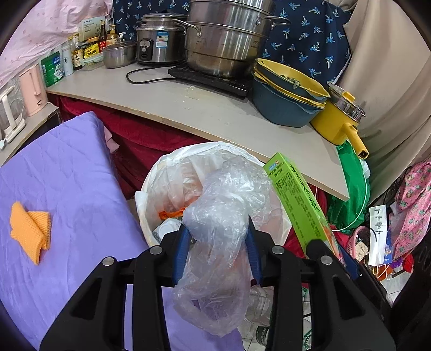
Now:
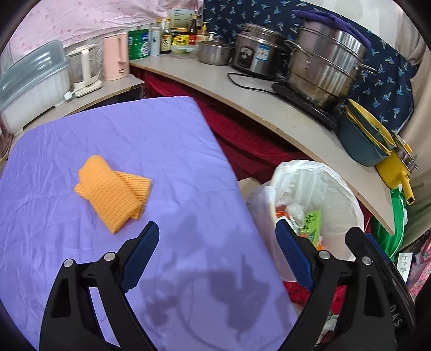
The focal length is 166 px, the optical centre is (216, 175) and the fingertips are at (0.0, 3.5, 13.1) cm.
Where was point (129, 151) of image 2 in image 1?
[38, 188]
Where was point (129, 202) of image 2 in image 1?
[36, 236]
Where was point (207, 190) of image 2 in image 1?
[91, 209]
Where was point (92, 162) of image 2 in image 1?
[14, 209]
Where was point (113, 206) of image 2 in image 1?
[29, 243]
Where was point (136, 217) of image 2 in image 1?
[45, 247]
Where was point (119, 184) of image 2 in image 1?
[30, 223]
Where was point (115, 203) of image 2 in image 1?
[30, 240]
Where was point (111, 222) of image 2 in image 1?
[32, 256]
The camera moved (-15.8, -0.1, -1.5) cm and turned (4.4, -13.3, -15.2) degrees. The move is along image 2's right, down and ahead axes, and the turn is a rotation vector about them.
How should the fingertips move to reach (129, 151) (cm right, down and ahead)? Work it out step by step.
In image 1: (38, 188)
Lens distortion: too large to triangulate
Estimated depth ~ 30.0 cm
Right of the camera ~ -17.6 cm
Down from the camera ~ -4.7 cm
From the fingertips = (right, down, depth) - fingertips = (-17.6, -4.7, 30.0) - (0.0, 3.5, 13.1) = (-17.6, -8.2, 16.9) cm
Would the fingertips close on that exact spot? no
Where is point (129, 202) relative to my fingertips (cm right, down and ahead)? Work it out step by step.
In image 1: (36, 236)
Lens distortion: too large to triangulate
Estimated depth ~ 20.7 cm
Right of the camera ~ -12.2 cm
Down from the camera ~ 3.8 cm
From the fingertips = (right, down, depth) - fingertips = (-12.2, 3.8, 20.7) - (0.0, 3.5, 13.1) = (-12.2, 0.3, 7.6) cm
Would the fingertips close on that exact spot? no
